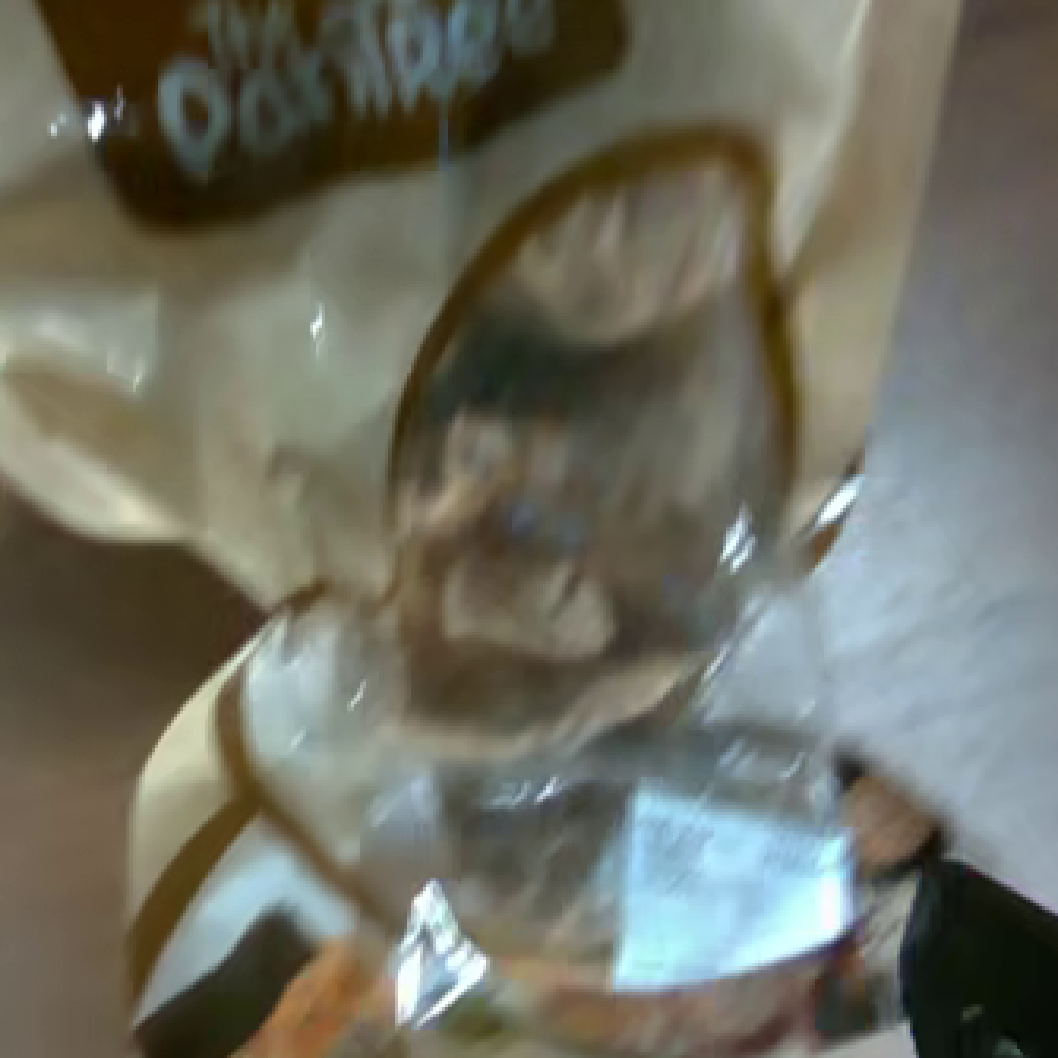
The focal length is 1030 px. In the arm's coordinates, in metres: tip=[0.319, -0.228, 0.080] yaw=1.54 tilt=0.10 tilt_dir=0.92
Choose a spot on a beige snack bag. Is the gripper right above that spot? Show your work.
Beige snack bag: pixel (134, 194)
Spot straight below the gripper: (376, 658)
Gap right in the picture: about -0.027 m
Gap up in the picture: about 0.054 m
Picture right, in the arm's axes = (cos(yaw), sin(yaw)) = (cos(1.54), sin(1.54)) = (0.031, 1.000)
Picture up, in the arm's axes = (-sin(yaw), cos(yaw)) = (-1.000, 0.031)
Move = gap right * picture right + gap up * picture up = -0.027 * (0.031, 1.000) + 0.054 * (-1.000, 0.031) = (-0.055, -0.025) m
Target = tip + move = (0.319, -0.228) + (-0.055, -0.025) = (0.264, -0.253) m
Distance to move = sqrt((-0.055)^2 + (-0.025)^2) = 0.060 m
Lined up (within 0.02 m)? 0.060 >= 0.02, so no
